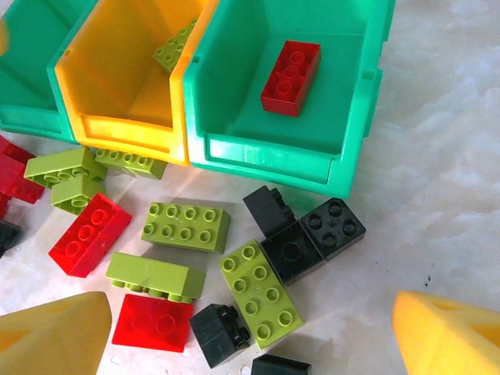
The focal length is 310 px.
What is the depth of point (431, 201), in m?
0.21
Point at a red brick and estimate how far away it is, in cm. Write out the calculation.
Position in the image: (291, 66)
Opposite edges: (276, 112), (304, 42)
Span in the image = √((304 - 276)² + (112 - 42)²) = 75 px
True span ≈ 6.6 cm
Depth = focal length · true span / span in the image = 310 · 6.6 / 75 = 27.3 cm
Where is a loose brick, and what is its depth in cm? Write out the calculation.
Position in the image: (187, 226)
Opposite edges: (145, 219), (227, 232)
Span in the image = √((227 - 145)² + (232 - 219)²) = 83 px
True span ≈ 6.7 cm
Depth = focal length · true span / span in the image = 310 · 6.7 / 83 = 25.0 cm
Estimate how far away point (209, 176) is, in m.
0.27
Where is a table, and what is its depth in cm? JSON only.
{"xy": [437, 156], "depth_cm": 22.5}
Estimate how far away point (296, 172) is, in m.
0.21
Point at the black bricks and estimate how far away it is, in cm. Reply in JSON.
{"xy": [290, 253], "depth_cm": 20.4}
